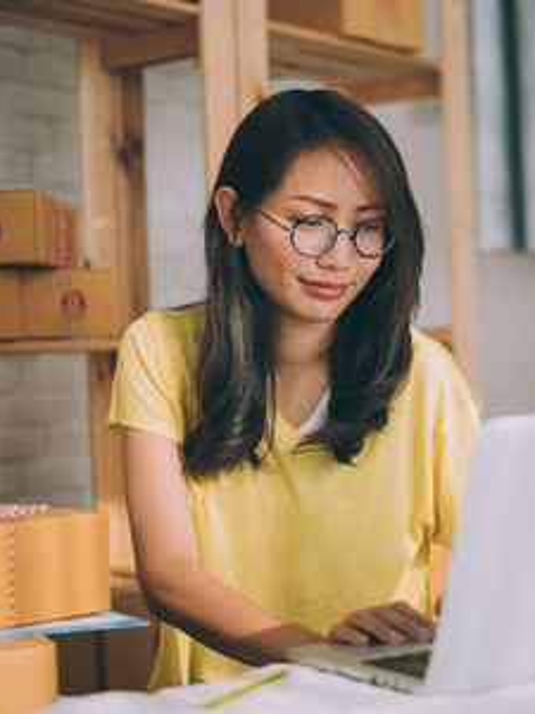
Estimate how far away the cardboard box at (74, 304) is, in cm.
208.2
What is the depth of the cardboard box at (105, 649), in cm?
204.5
